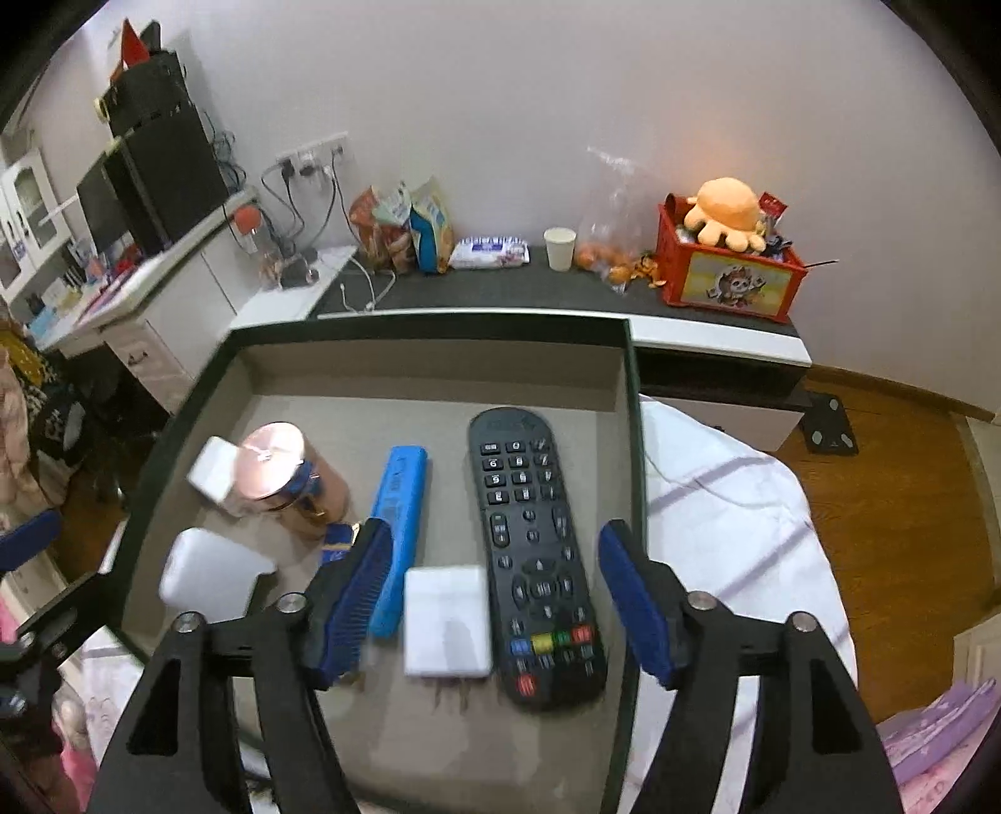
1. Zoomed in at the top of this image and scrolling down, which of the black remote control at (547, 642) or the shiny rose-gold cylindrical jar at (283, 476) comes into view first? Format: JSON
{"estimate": "the shiny rose-gold cylindrical jar"}
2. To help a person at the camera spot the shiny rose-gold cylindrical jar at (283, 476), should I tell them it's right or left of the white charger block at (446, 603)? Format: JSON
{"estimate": "left"}
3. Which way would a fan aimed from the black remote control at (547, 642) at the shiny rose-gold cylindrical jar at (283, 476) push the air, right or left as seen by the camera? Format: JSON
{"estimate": "left"}
